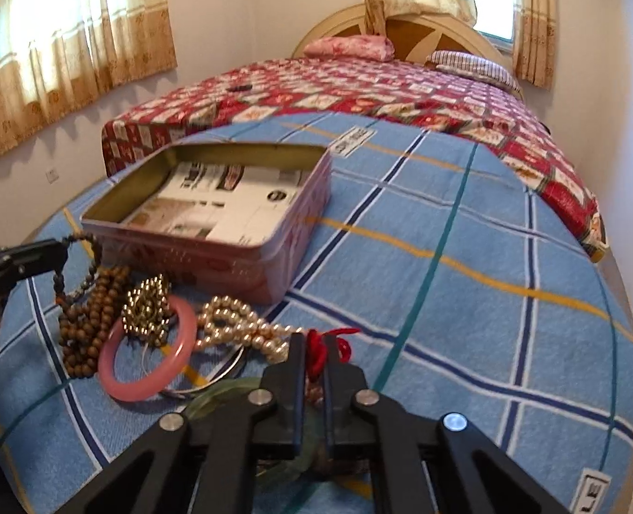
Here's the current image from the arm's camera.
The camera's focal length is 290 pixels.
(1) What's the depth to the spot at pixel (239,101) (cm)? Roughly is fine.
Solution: Maybe 60 centimetres.
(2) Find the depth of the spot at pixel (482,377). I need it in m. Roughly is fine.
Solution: It's 0.13 metres away.
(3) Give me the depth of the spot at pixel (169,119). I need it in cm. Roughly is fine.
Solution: Close to 64 centimetres.
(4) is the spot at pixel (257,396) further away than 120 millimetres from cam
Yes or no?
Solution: No
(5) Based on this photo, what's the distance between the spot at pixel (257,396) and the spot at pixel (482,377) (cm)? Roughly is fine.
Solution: Close to 13 centimetres.
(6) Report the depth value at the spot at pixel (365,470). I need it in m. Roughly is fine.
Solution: Depth: 0.10 metres.
